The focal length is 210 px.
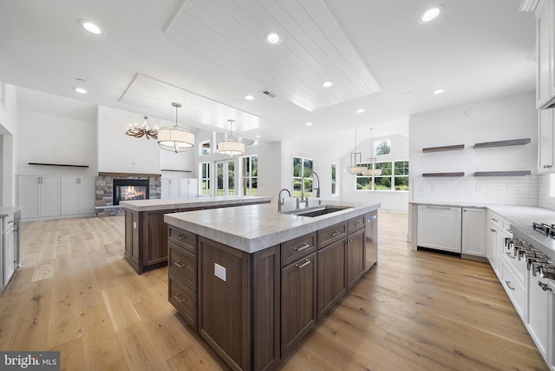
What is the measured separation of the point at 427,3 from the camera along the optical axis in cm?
157

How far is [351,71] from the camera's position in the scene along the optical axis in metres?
2.46

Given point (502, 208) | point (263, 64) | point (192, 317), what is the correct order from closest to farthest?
point (192, 317), point (263, 64), point (502, 208)

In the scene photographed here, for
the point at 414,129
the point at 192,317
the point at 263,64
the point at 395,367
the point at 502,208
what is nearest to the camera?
the point at 395,367

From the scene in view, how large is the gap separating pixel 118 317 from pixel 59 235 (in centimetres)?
457

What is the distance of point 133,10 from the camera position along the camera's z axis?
1622mm

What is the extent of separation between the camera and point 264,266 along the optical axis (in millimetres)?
1240

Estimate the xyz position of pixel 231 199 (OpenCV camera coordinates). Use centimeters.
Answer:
(-92, 28, 422)

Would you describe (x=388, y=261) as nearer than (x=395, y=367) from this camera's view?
No

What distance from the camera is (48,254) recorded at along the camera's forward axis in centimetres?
349

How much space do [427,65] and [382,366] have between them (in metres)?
2.94

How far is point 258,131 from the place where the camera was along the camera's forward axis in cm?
578

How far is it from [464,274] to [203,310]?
3.29m

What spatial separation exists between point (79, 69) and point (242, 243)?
119 inches

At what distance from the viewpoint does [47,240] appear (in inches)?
170

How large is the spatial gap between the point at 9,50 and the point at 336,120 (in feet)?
15.5

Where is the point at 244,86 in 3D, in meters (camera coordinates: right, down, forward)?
(-0.46, -1.40, 2.96)

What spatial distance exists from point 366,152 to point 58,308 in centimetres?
1027

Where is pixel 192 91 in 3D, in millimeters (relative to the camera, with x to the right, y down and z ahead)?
(-1249, -1383, 3090)

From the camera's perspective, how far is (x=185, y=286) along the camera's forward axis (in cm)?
172

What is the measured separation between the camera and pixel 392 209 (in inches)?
352

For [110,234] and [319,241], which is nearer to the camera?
[319,241]

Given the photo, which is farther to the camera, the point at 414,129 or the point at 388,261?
the point at 414,129
